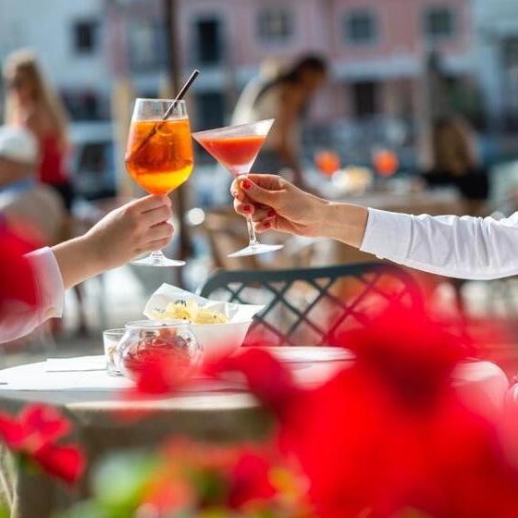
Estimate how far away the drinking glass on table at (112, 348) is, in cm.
236.8
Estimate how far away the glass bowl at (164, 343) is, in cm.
228.7
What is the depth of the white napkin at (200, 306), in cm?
247.9
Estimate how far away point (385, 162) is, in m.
8.77
